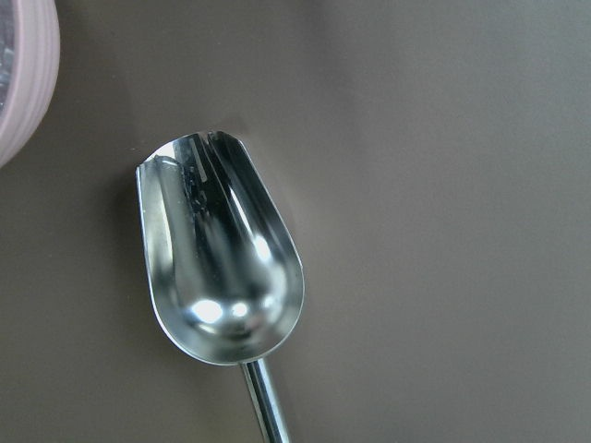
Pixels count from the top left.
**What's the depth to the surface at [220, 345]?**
The camera is 0.275 meters from the surface at [220, 345].

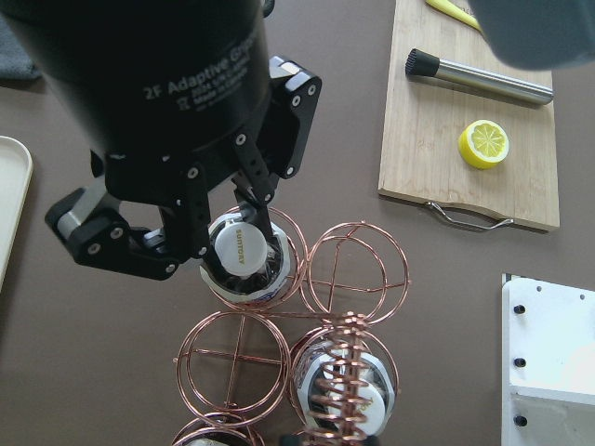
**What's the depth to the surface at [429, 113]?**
The camera is 0.568 meters from the surface at [429, 113].

